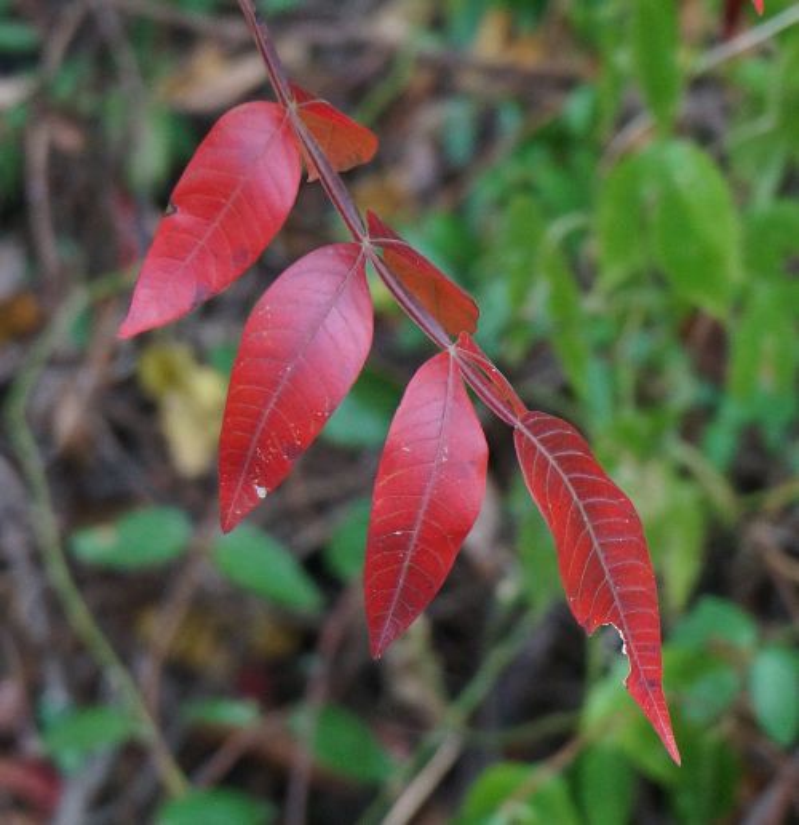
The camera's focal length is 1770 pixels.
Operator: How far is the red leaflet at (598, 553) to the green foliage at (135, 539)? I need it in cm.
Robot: 21.7 cm.
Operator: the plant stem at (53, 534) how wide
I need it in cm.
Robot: 0.6 cm.
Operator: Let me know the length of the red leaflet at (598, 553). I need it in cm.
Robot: 6.1 cm.
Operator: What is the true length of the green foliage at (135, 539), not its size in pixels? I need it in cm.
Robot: 3.3 cm.
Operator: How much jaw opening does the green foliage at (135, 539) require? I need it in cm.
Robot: 1.5 cm.
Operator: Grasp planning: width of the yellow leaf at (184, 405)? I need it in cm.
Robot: 2.1 cm.
